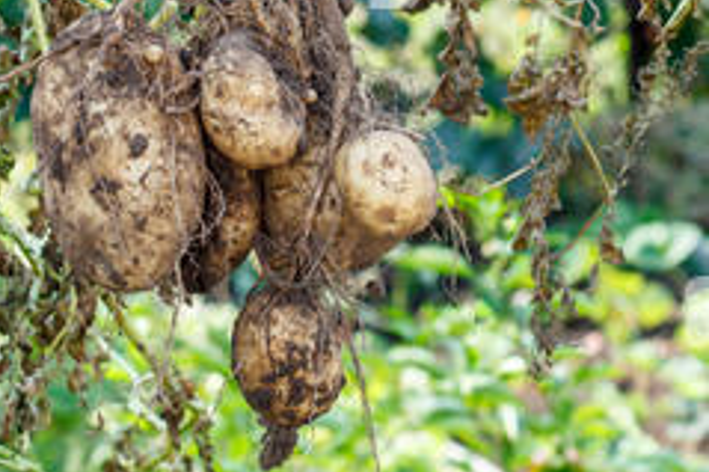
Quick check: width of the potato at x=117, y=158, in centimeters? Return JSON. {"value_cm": 7.8}
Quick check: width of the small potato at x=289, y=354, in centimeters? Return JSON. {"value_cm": 5.3}
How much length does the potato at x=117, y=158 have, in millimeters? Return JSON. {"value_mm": 127}
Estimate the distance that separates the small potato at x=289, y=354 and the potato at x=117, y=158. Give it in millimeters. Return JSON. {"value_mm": 134}
